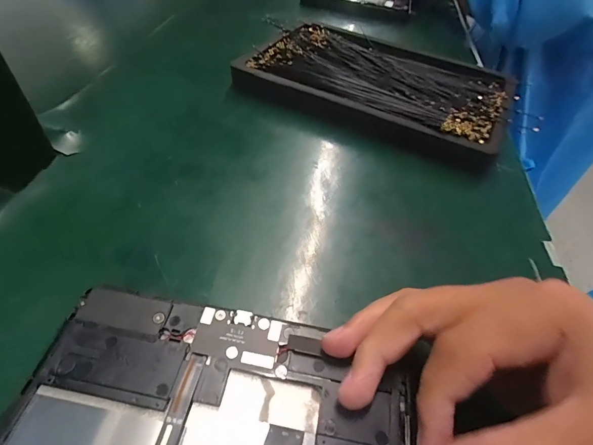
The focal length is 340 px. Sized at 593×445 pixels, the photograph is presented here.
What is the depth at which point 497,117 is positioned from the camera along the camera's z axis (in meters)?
0.291

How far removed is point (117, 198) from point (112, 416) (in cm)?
14.4

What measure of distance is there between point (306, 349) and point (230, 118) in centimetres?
21.9

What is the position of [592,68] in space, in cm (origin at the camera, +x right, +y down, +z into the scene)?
(36.6, -19.1, 42.3)

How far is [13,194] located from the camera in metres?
0.223

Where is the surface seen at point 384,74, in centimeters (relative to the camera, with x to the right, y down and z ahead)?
(8.6, -14.4, 33.2)

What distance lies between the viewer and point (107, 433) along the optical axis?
127 millimetres

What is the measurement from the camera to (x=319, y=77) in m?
0.332

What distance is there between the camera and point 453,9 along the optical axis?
20.95 inches

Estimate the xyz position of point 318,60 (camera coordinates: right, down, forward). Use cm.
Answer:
(2.2, -16.7, 35.3)

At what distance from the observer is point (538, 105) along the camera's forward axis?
0.501 m

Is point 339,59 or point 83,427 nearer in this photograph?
point 83,427

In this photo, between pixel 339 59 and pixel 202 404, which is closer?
pixel 202 404

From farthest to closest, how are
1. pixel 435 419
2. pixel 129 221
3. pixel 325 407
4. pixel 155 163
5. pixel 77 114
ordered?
pixel 77 114
pixel 155 163
pixel 129 221
pixel 325 407
pixel 435 419

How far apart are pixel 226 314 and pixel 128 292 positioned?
0.156 ft

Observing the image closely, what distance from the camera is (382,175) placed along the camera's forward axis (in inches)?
11.65

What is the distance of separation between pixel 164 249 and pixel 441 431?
0.168m

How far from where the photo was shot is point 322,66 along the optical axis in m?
0.346

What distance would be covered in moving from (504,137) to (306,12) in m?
0.352

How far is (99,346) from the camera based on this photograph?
14.2 centimetres

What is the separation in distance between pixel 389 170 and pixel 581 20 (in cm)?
30.0

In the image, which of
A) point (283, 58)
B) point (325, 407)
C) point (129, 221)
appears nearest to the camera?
point (325, 407)
